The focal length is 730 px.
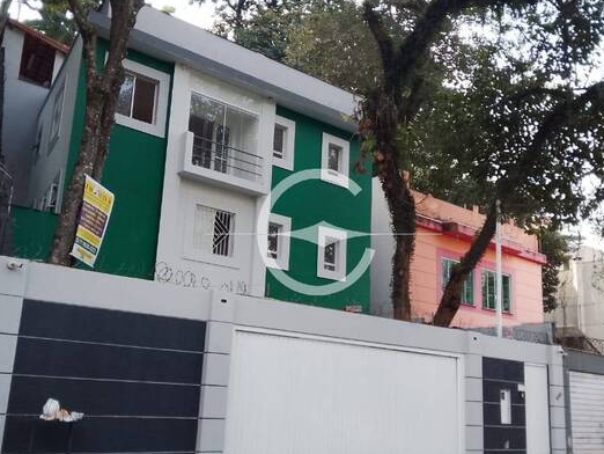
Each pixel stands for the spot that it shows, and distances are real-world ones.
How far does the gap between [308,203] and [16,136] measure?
10334 millimetres

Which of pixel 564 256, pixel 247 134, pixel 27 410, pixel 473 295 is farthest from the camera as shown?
pixel 564 256

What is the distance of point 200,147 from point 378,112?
5.24 m

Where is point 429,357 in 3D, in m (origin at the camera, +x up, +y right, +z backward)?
(-2.96, 2.91, -16.52)

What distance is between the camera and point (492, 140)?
60.6ft

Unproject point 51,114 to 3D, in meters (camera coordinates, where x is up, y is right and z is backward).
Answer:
(3.23, -7.18, -21.19)

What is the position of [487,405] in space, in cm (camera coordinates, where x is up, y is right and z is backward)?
(-425, 441, -1719)

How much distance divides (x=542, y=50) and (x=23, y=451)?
14.4m

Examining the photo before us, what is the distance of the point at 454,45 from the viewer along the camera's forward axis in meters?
24.9

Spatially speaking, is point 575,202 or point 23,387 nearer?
point 23,387

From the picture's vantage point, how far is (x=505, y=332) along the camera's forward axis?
68.5ft

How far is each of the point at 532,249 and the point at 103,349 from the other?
1983 cm

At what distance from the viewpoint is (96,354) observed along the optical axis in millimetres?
11568

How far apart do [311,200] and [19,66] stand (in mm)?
11119

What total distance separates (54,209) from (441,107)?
10.0m

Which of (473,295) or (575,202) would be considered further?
(473,295)

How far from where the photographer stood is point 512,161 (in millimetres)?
18468

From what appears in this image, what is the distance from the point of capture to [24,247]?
52.8ft

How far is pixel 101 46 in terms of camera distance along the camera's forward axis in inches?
700

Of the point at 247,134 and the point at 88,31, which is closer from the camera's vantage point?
the point at 88,31

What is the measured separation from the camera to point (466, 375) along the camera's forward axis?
16953 mm

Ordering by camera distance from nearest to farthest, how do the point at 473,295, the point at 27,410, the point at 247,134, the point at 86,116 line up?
1. the point at 27,410
2. the point at 86,116
3. the point at 247,134
4. the point at 473,295

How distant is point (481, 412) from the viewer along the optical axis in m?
17.0
